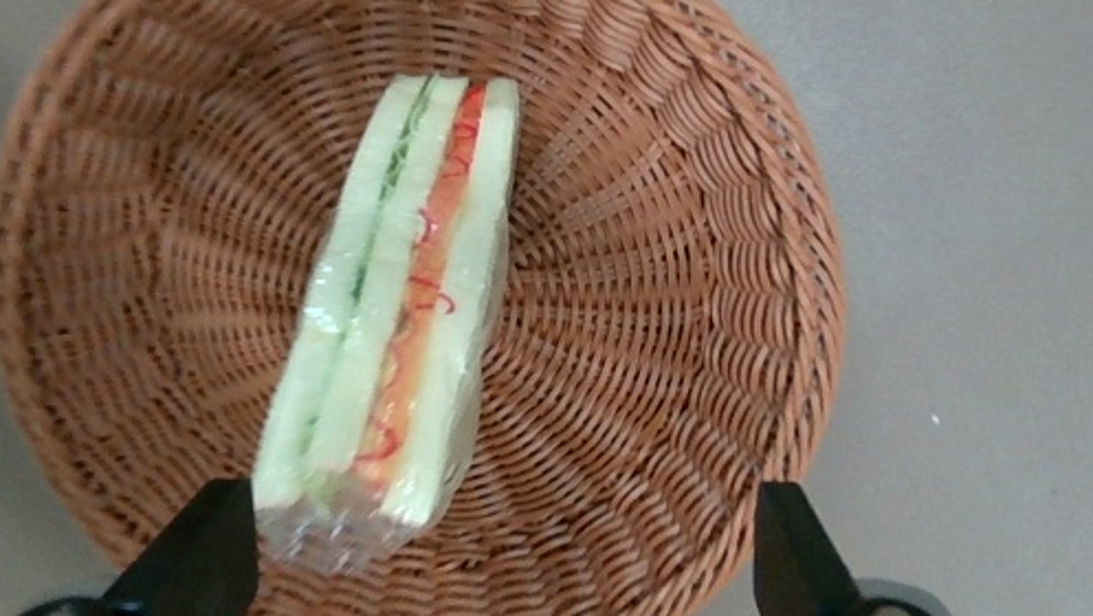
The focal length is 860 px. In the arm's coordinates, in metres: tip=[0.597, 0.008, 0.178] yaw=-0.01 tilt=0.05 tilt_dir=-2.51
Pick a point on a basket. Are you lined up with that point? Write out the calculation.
Basket: pixel (634, 234)
Where the gripper would land: (556, 276)
Offset right in the picture ≈ 0.030 m
Offset up in the picture ≈ 0.016 m
Picture right, in the arm's axes = (cos(yaw), sin(yaw)) = (cos(-0.01), sin(-0.01)) = (1.000, -0.010)
Picture up, in the arm's axes = (-sin(yaw), cos(yaw)) = (0.010, 1.000)
Move = offset right · picture right + offset up · picture up = 0.030 · (1.000, -0.010) + 0.016 · (0.010, 1.000) = (0.030, 0.016) m
Target = tip + move = (0.597, 0.008) + (0.030, 0.016) = (0.627, 0.024) m
Distance to move = √(0.030² + 0.016²) = 0.034 m
Lined up (within 0.02 m)? 0.034 ≥ 0.02, so no
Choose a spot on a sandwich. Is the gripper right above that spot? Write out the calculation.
Sandwich: pixel (405, 320)
Where the gripper would land: (556, 276)
Offset right in the picture ≈ -0.038 m
Offset up in the picture ≈ 0.009 m (as if seen from straight overhead; perspective puts the point's pixel below the landing spot)
Picture right, in the arm's axes = (cos(yaw), sin(yaw)) = (cos(-0.01), sin(-0.01)) = (1.000, -0.010)
Picture up, in the arm's axes = (-sin(yaw), cos(yaw)) = (0.010, 1.000)
Move = offset right · picture right + offset up · picture up = -0.038 · (1.000, -0.010) + 0.009 · (0.010, 1.000) = (-0.038, 0.009) m
Target = tip + move = (0.597, 0.008) + (-0.038, 0.009) = (0.559, 0.017) m
Distance to move = √((-0.038)² + 0.009²) = 0.039 m
Lined up (within 0.02 m)? 0.039 ≥ 0.02, so no
